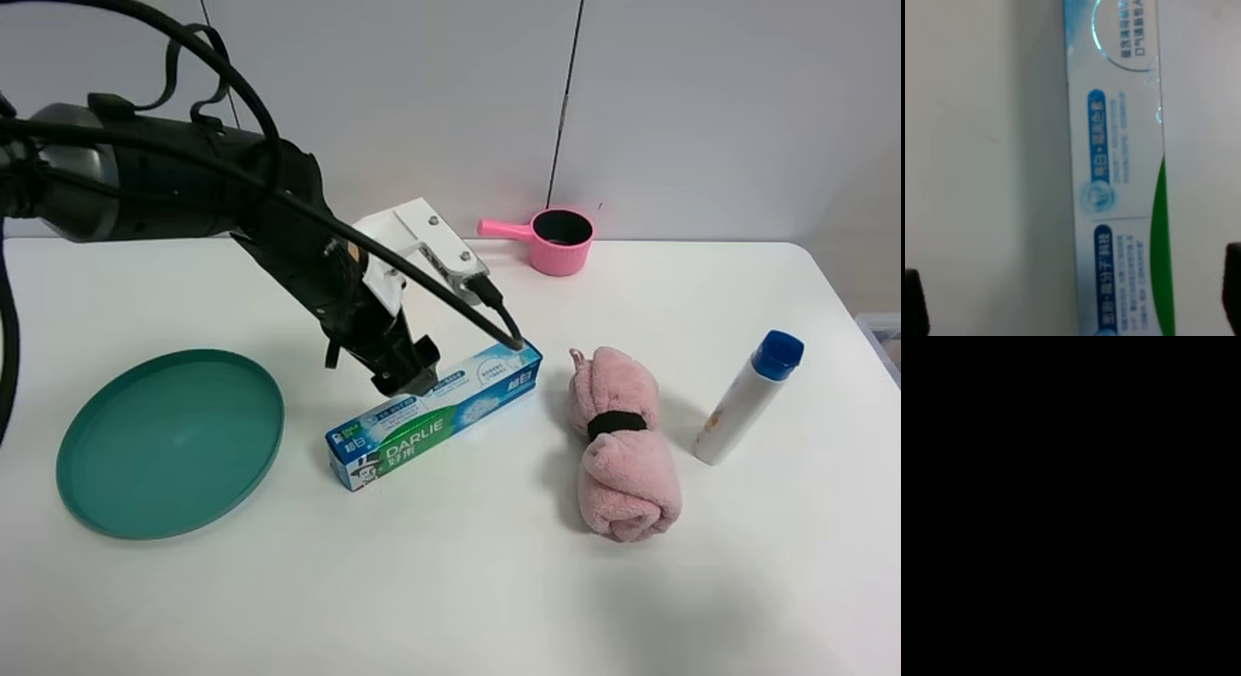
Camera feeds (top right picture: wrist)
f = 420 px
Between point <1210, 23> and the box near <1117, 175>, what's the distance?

119 millimetres.

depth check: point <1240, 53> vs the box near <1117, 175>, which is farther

Point <1240, 53>.

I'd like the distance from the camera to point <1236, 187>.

239 millimetres.

